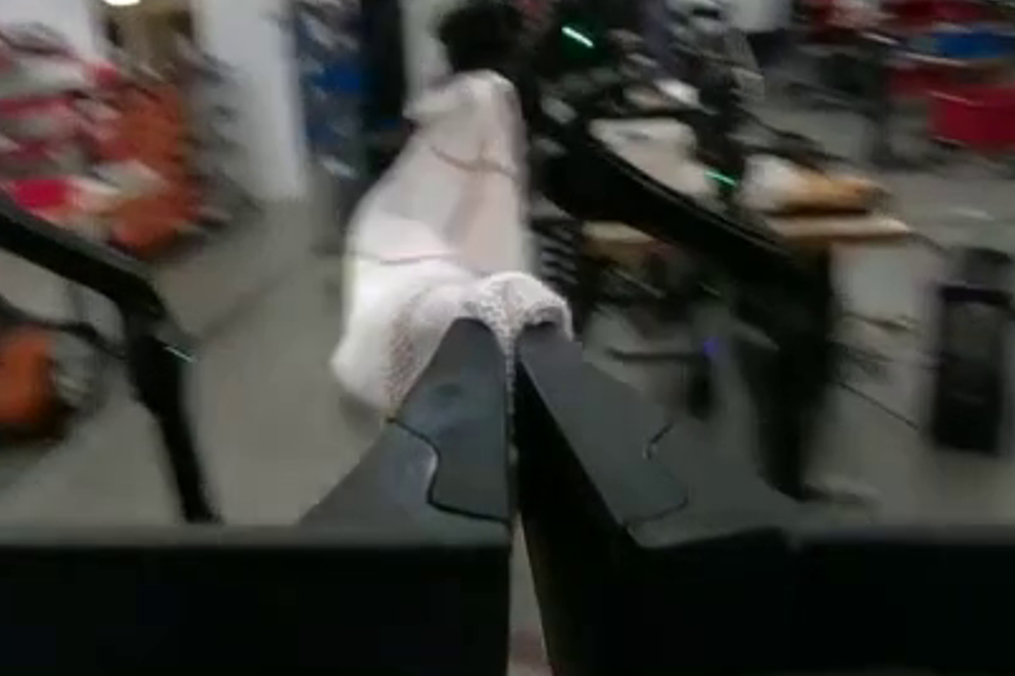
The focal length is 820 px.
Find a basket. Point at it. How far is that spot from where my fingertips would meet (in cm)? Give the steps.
Where the fingertips would meet: at (494, 366), depth ≈ 10.9 cm
Basket: at (990, 117), depth ≈ 389.9 cm
Ahead = object depth − fingertip depth = 389.9 − 10.9 = 379.0 cm
Right of the fingertips ≈ 276.0 cm
Down from the fingertips ≈ -54.3 cm
Total distance = √(ahead² + right² + down²) = √(379.0² + 276.0² + (-54.3)²) = 472.0 cm
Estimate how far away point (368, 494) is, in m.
0.06
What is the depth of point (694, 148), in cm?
232.9
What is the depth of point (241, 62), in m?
5.42
